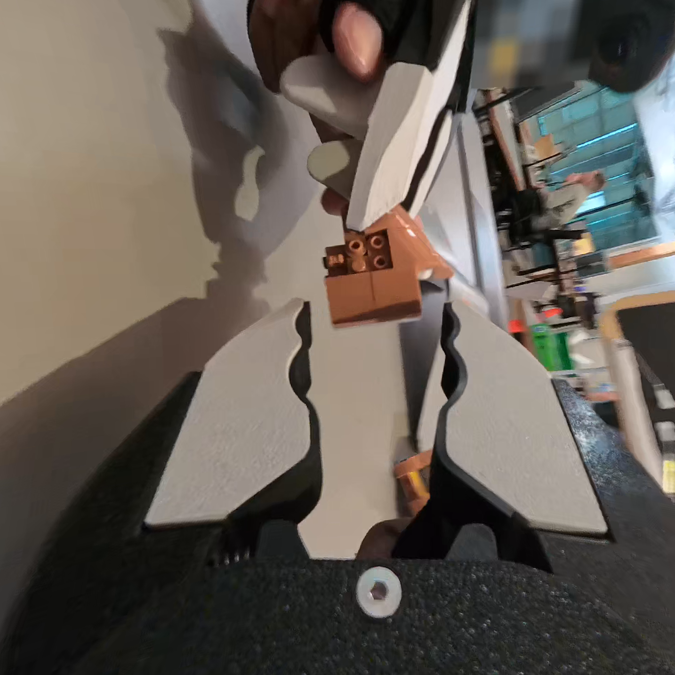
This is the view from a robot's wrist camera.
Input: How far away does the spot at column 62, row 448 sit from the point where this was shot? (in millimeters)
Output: Estimated at 120 millimeters.
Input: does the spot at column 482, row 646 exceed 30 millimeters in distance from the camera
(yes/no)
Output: Yes
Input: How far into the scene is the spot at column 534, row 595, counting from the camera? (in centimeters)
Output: Around 4.8 centimeters.
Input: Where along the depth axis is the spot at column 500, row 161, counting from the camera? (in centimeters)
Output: The spot at column 500, row 161 sits about 258.3 centimeters away.
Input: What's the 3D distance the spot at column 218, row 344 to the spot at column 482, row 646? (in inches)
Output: 5.7 inches or so.
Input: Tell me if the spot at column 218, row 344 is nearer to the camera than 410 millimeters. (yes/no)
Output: Yes
